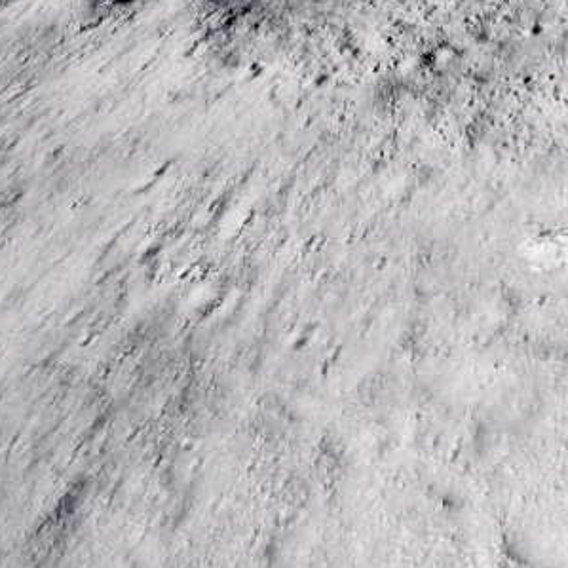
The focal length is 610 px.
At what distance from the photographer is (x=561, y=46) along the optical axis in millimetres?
20176

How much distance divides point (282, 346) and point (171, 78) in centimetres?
2331

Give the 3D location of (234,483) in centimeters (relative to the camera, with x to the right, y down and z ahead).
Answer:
(-95, 392, 1152)

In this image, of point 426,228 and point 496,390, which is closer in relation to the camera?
point 496,390

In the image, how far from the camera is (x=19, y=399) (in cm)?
1676

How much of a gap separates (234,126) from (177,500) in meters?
17.8

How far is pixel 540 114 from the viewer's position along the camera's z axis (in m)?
17.6

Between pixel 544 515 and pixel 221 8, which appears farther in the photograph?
pixel 221 8

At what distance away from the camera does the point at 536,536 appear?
7.88 metres

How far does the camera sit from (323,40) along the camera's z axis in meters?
30.1

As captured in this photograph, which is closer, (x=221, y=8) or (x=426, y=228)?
(x=426, y=228)

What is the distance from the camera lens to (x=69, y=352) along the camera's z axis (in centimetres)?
1782

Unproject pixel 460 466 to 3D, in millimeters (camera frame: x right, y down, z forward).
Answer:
(2912, 3003, 9486)

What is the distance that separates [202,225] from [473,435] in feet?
43.3

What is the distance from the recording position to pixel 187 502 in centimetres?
1164

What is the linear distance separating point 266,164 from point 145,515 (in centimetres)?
1400

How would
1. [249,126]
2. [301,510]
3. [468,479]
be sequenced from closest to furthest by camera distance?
[468,479] < [301,510] < [249,126]

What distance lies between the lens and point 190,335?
16.4 metres

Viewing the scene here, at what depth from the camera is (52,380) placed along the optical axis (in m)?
16.9

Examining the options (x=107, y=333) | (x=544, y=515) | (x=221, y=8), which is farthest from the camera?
(x=221, y=8)

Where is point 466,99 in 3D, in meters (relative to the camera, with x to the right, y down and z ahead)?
(5.90, -5.77, 20.19)

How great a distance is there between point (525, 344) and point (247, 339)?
6.84m

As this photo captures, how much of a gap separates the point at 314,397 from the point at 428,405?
2563 millimetres
